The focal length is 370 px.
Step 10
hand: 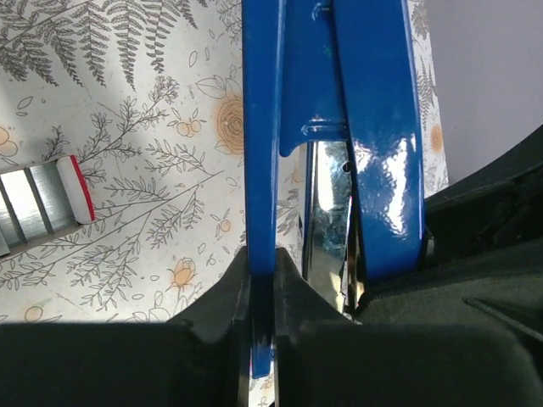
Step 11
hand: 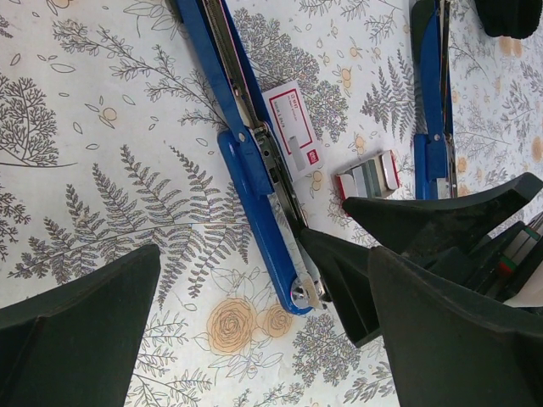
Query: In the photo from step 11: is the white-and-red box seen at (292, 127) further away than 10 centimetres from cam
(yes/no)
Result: Yes
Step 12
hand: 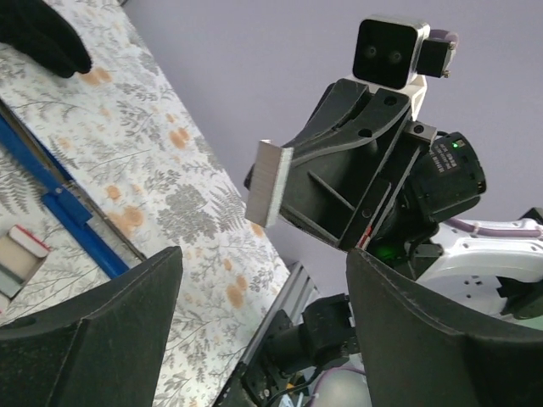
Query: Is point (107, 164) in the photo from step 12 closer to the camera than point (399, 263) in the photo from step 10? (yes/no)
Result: No
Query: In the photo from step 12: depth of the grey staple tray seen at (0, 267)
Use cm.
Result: Roughly 29.5 centimetres
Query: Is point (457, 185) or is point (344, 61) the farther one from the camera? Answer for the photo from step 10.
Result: Point (457, 185)
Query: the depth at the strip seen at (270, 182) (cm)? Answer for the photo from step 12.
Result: Roughly 15.4 centimetres
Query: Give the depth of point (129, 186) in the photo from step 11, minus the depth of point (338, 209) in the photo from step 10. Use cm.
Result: 9.8 centimetres
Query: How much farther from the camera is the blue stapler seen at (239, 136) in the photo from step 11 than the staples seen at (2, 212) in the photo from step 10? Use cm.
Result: 6.0 centimetres
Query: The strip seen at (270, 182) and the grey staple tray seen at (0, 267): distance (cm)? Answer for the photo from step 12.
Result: Roughly 27.0 centimetres
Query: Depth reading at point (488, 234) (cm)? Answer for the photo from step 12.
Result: Roughly 39.0 centimetres
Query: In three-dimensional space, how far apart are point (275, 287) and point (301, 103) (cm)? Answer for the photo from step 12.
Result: Roughly 38.5 centimetres
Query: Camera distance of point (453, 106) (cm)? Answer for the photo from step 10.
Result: Roughly 56.9 centimetres
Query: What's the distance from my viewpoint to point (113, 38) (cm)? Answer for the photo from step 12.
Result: Roughly 66.7 centimetres
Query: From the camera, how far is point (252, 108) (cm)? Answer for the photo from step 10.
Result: Roughly 8.7 centimetres
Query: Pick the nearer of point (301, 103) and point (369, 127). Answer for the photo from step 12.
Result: Point (369, 127)
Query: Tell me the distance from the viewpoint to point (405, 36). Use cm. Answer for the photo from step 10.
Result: Roughly 9.0 centimetres
